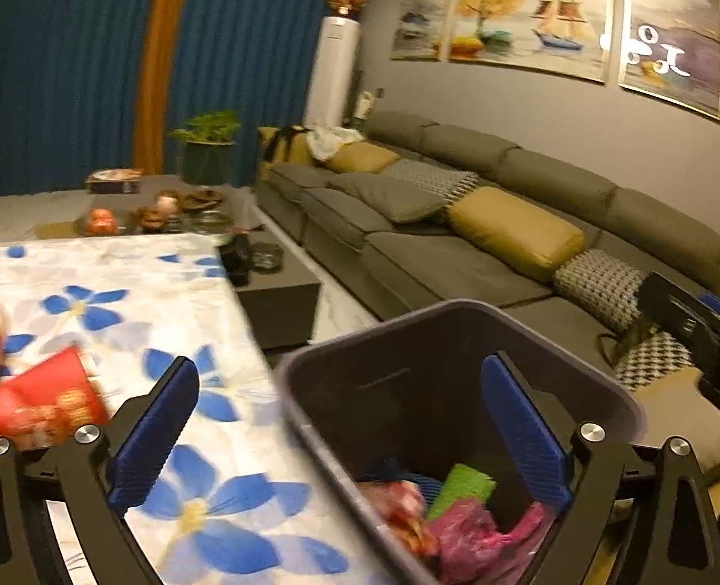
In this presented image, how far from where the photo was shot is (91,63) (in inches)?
72.14

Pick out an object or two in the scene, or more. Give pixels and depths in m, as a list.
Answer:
- flowered cloth (120, 269): 0.374 m
- bin (440, 340): 0.365 m
- table (203, 263): 0.443 m

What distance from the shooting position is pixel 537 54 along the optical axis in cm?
160.7

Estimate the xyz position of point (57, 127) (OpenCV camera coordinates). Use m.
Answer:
(-2.453, -1.280, 1.926)

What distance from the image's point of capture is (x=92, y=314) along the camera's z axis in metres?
0.289

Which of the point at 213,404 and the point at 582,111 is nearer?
the point at 213,404

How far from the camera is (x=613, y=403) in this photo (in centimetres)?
24.4

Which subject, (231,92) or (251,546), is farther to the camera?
(231,92)

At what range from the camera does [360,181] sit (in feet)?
6.349

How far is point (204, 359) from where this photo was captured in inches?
11.43

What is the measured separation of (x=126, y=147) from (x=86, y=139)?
1.239ft

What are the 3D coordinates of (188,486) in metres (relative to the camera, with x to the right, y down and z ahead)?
(-0.104, 0.125, 0.185)

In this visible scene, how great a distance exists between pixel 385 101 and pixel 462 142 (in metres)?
1.158

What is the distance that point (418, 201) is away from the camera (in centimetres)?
173.7

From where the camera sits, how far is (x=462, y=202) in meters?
1.719

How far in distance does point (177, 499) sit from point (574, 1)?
97.73 inches

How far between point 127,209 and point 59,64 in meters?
2.175

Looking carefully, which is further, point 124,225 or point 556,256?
point 556,256
